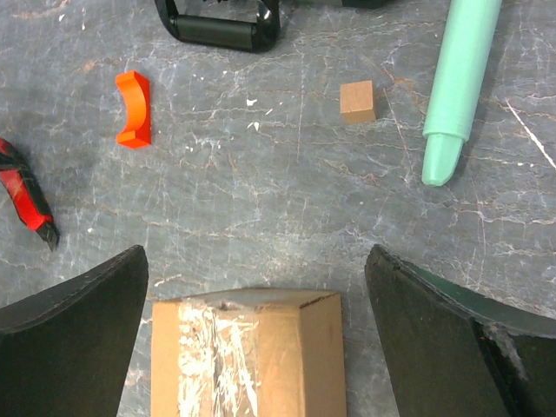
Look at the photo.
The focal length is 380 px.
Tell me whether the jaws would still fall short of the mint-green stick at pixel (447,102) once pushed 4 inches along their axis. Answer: Yes.
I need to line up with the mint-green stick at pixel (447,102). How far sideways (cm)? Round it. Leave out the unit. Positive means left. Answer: -13
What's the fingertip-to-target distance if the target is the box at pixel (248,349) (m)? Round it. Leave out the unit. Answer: 0.08
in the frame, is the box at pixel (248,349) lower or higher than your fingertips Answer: Lower.
